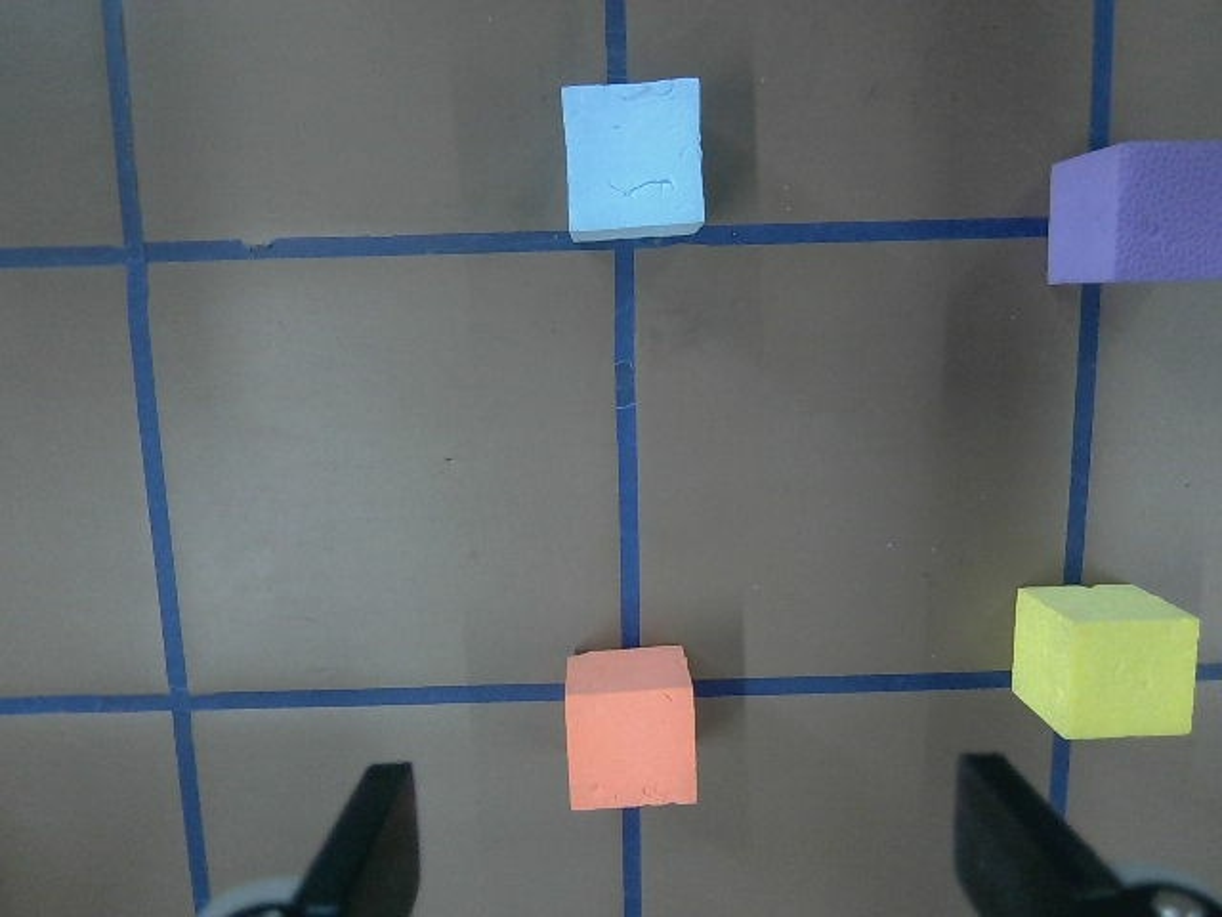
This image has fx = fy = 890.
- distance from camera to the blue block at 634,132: 0.378m
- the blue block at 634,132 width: 0.056m
